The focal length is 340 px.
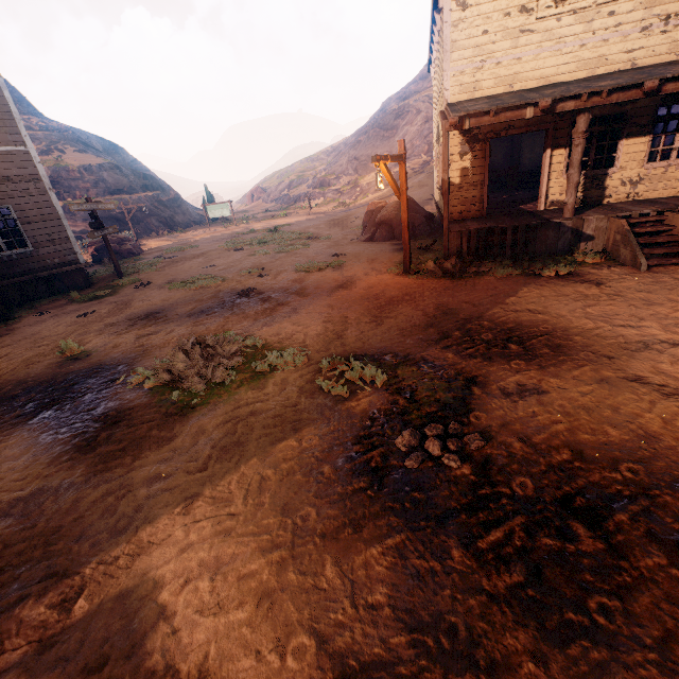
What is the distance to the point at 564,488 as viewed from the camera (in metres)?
2.99

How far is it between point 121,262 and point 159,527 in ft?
63.7

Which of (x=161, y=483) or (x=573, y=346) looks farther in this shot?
(x=573, y=346)

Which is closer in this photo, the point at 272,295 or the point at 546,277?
the point at 546,277

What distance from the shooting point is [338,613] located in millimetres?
2359

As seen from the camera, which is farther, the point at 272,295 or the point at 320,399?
the point at 272,295

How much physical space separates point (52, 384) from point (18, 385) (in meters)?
0.79

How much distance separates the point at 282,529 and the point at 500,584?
1.74 metres

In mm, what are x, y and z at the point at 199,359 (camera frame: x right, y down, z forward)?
(-2300, 324, 5598)

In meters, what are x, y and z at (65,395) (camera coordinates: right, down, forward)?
(-4.64, 0.94, 5.74)

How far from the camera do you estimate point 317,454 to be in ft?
12.4

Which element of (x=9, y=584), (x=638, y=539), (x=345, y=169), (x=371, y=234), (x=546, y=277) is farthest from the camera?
(x=345, y=169)

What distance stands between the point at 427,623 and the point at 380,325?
5035 mm

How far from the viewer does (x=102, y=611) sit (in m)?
2.60

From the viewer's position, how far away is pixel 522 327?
232 inches

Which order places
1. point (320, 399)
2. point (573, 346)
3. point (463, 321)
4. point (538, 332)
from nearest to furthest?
point (320, 399) < point (573, 346) < point (538, 332) < point (463, 321)

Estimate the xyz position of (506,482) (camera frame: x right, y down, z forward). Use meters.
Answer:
(1.55, 1.32, 3.15)

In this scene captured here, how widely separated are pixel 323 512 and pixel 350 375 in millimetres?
2248

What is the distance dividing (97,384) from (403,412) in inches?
209

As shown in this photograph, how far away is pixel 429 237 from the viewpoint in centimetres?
1432

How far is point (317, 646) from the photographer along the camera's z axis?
2209 millimetres

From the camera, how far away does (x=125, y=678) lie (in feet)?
7.18

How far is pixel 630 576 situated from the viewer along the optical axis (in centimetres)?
233
